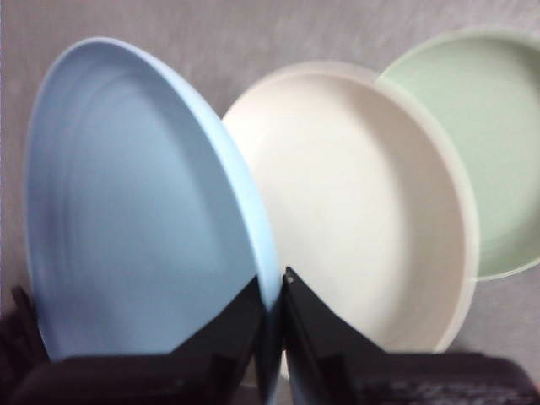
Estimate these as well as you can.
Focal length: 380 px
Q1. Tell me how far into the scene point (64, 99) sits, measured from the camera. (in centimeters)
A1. 19.4

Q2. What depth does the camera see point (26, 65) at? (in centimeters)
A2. 37.4

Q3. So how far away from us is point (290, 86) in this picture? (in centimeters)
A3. 24.8

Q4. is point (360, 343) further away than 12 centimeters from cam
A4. no

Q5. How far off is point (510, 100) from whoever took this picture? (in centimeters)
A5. 32.1

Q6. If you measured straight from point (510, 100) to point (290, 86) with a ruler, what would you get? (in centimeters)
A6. 20.1

